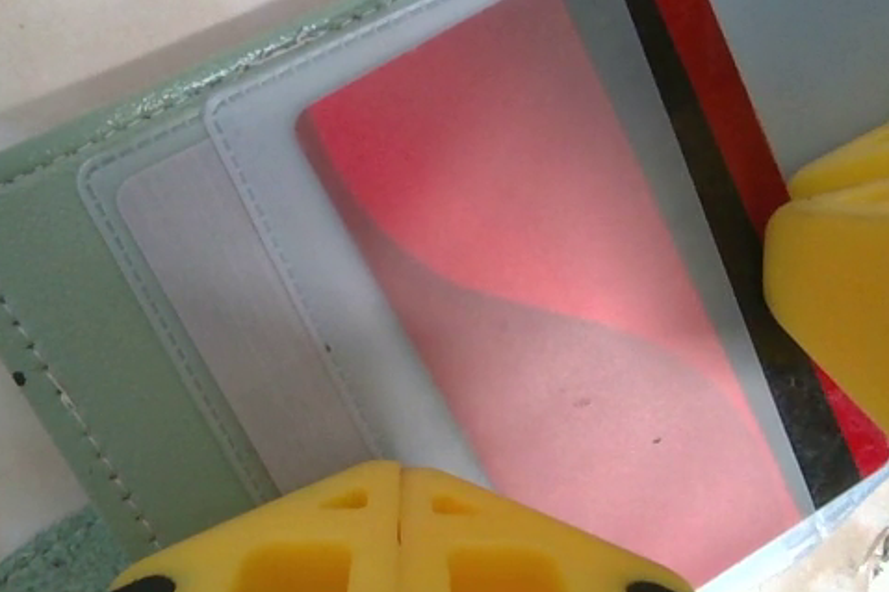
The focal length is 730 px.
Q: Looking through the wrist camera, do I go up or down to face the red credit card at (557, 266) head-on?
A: In the picture, up.
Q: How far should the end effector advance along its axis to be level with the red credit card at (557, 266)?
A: 1.6 cm more.
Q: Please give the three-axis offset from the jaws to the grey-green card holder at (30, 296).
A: Shift 4.2 cm to the left, 3.0 cm up and 0.2 cm forward.
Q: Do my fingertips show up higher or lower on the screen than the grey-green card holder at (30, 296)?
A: The fingertips are lower in the image.
